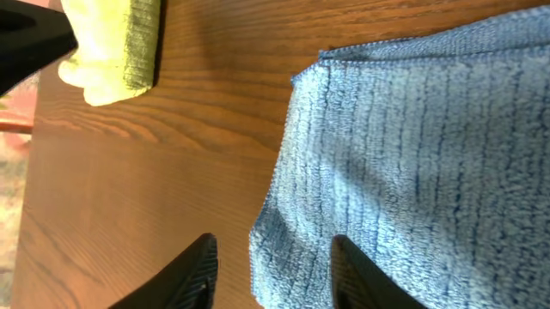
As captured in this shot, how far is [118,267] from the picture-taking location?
314 millimetres

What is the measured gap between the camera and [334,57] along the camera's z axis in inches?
5.87

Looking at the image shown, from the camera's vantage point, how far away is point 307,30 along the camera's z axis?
0.18 meters

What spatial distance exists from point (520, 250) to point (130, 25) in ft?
1.09

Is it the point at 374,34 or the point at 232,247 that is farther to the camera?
the point at 232,247

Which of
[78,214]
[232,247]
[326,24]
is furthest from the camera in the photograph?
[78,214]

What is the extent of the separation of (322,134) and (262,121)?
60mm

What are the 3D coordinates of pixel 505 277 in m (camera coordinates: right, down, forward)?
(0.090, 0.048, 0.107)

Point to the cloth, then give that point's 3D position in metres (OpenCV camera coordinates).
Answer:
(430, 154), at (0.072, 0.001, 0.126)

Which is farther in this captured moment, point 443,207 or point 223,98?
point 223,98

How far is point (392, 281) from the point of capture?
2.47 inches

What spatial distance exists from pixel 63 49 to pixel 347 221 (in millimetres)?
172

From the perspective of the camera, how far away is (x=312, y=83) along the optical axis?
0.15m

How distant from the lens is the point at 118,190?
325 millimetres

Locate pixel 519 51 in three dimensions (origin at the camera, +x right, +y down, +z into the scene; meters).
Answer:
(0.099, -0.041, 0.110)

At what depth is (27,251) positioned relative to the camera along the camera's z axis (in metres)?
0.56

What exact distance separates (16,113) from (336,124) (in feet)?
3.58

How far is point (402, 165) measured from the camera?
132 mm
